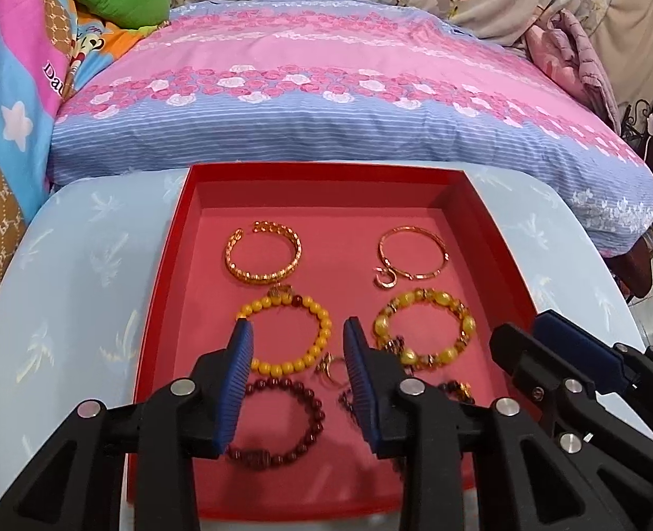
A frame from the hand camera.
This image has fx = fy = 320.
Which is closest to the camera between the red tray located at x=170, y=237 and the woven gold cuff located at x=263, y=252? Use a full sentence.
Between the red tray located at x=170, y=237 and the woven gold cuff located at x=263, y=252, the one that comes first in depth is the red tray.
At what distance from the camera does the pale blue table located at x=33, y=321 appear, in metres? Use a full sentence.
Seen from the camera, the pale blue table located at x=33, y=321 lies at a depth of 0.180 m.
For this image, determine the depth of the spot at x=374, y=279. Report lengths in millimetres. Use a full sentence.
Along the camera's viewing axis, the spot at x=374, y=279 is 246 mm out.
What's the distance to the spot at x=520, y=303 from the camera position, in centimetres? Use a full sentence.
The camera is separated from the spot at x=520, y=303 by 19.9 cm.
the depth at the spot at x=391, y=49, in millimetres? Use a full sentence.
The spot at x=391, y=49 lies at roughly 547 mm from the camera.
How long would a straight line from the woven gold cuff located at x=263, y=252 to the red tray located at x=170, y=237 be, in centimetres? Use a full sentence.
The distance separating the woven gold cuff located at x=263, y=252 and the red tray located at x=170, y=237 is roughly 7.8 cm.
